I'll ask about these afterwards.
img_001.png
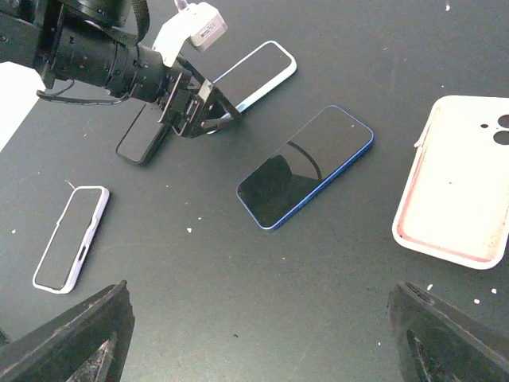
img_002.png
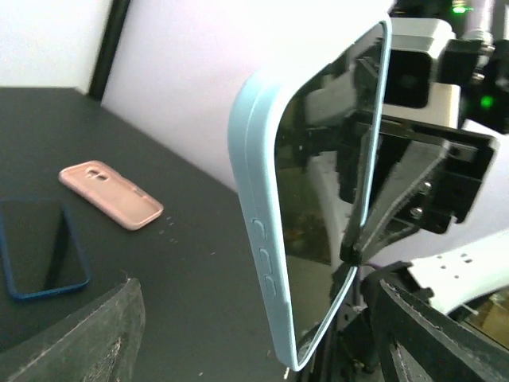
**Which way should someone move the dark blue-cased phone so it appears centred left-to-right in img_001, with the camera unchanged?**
left

